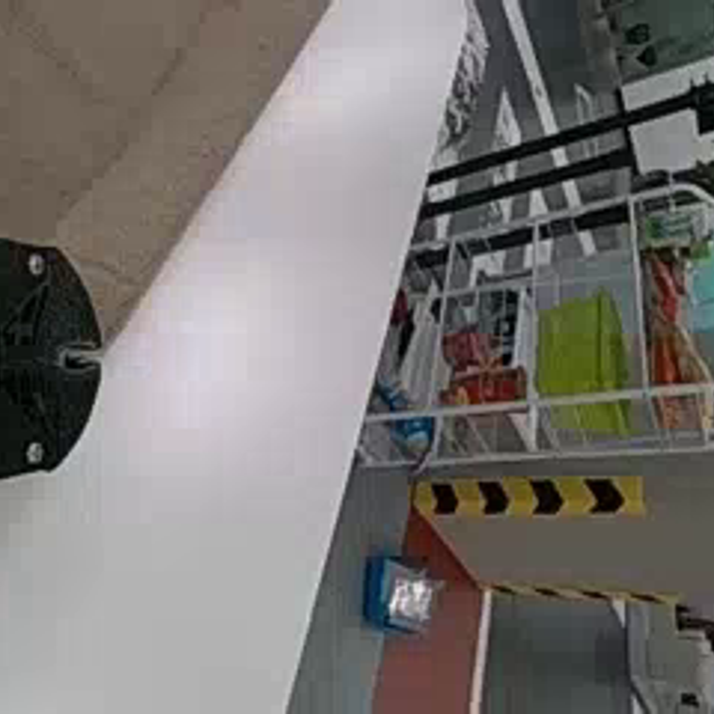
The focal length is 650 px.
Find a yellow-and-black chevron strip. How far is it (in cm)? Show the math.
Pixel: (566, 495)
Opposite edges: (415, 496), (641, 496)
Apparent size = 641 − 415 = 226 px
True size ≈ 79.8 cm
Depth = focal length × true size ÷ apparent size = 650 × 79.8 ÷ 226 = 229.5 cm
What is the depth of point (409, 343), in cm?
228.6
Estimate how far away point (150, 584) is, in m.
0.364
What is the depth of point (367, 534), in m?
2.172
